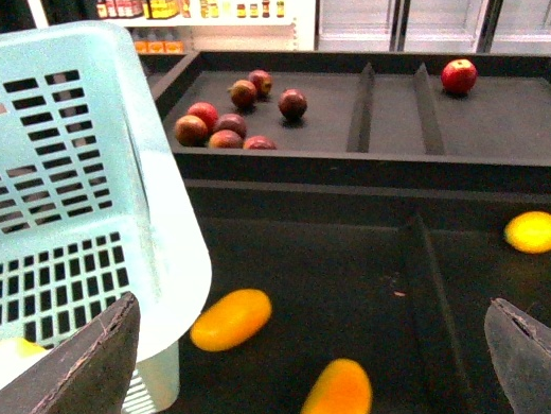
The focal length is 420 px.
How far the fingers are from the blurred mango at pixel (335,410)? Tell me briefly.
From the end effector fingertips to the blurred mango at pixel (335,410) it is 395 mm.

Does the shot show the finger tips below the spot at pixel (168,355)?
No.

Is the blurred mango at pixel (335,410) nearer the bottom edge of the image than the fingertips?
Yes.

